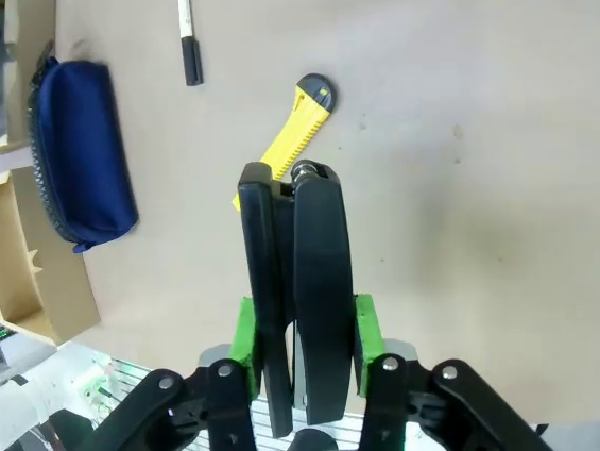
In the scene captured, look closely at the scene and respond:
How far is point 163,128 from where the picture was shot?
373 millimetres

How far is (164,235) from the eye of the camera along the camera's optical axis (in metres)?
0.41

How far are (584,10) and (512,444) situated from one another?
319mm

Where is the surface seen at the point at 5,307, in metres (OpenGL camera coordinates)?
(-0.489, -0.139, -0.492)

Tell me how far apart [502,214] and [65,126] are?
1.412 ft

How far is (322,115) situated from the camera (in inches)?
11.85

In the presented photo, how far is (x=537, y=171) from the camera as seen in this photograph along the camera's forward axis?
0.26 m

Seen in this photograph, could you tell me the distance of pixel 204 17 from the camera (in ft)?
1.07

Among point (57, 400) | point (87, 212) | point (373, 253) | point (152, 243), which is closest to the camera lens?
point (373, 253)

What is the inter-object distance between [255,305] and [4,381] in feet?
8.61

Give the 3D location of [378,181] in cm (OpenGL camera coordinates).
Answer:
(6.5, 3.6, -31.0)

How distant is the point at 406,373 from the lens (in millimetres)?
101

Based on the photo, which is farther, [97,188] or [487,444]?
[97,188]

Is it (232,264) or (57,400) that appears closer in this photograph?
(232,264)

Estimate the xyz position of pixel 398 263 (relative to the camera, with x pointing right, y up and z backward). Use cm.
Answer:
(8.5, -3.3, -32.1)

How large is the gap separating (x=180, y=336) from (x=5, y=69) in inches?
16.21

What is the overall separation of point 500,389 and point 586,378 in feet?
0.30

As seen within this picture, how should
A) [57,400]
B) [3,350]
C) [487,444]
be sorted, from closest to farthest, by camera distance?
[487,444] → [57,400] → [3,350]

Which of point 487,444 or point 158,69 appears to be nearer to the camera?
point 487,444

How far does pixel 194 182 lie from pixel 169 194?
0.04 m

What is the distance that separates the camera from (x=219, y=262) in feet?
1.27

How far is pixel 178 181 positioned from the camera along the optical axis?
0.38 m

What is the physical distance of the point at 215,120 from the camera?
349 mm
